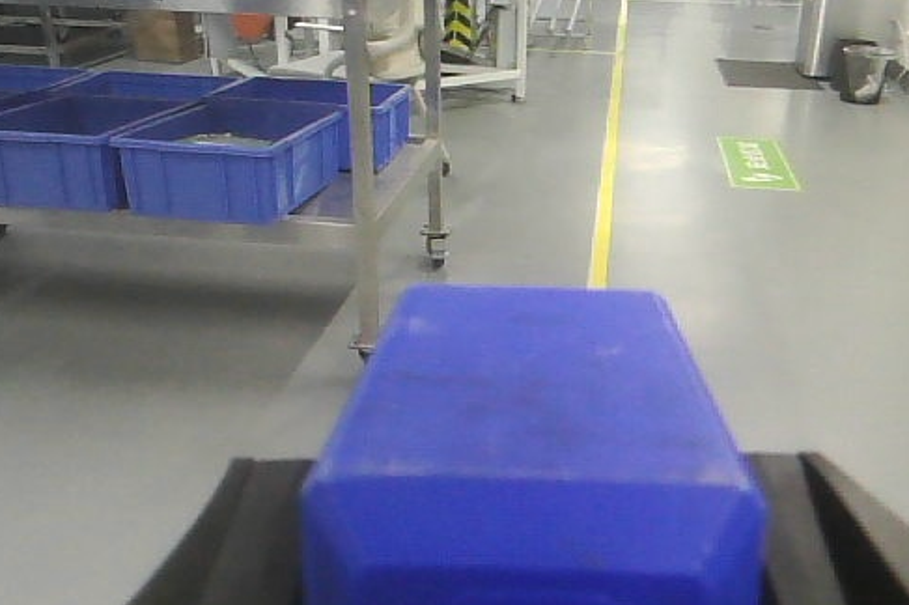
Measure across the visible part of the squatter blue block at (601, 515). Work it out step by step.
Physical size ≈ 3.9 cm
Edge pixels: (303, 515), (764, 515)
Apparent size = 764 − 303 = 461 px
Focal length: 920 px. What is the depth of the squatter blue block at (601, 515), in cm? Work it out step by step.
Distance from the camera = focal length × physical size ÷ apparent size = 920 × 3.9 ÷ 461 = 7.8 cm
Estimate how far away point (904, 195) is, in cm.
350.5
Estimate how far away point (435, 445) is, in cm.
8.4
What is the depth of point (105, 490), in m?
1.75
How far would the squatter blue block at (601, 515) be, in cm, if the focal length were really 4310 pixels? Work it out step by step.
Distance from the camera = focal length × physical size ÷ apparent size = 4310 × 3.9 ÷ 461 = 36.5 cm
